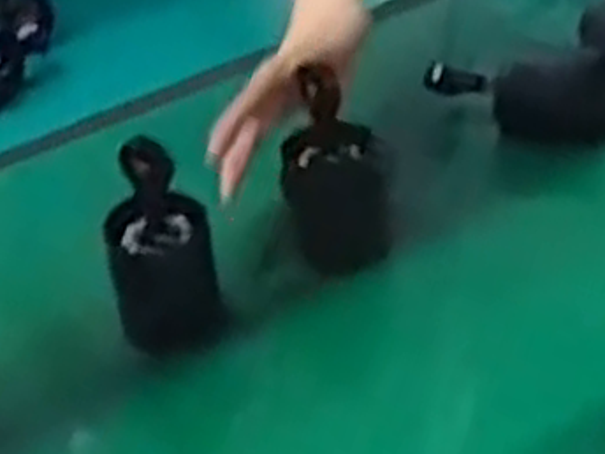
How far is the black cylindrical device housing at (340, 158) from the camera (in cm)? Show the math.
Edge pixels: (316, 65), (346, 274)
Real size ≈ 12.5 cm
Size in pixels = √((346 - 316)² + (274 - 65)²) = 211 px
Focal length ≈ 1290 px
Depth = focal length · real size / size in pixels = 1290 · 12.5 / 211 = 76.4 cm
